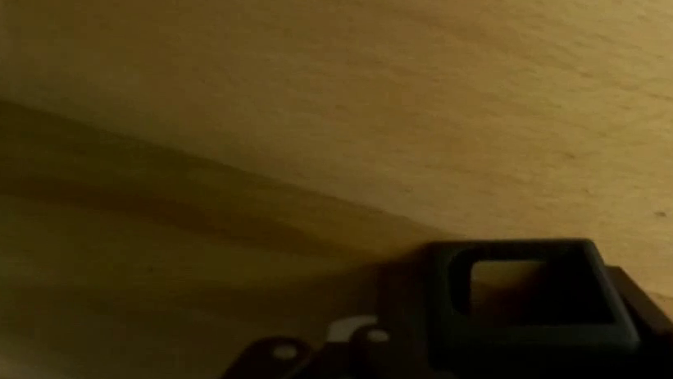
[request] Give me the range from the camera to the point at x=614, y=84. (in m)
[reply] 0.138 meters
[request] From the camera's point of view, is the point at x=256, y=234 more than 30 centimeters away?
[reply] no
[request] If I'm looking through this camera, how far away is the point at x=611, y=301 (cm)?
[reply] 13.3 centimeters
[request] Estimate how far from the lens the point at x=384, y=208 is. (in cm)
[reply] 16.0 centimeters
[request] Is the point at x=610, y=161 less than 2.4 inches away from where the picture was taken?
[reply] no
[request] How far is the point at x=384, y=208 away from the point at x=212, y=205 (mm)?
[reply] 47 millimeters
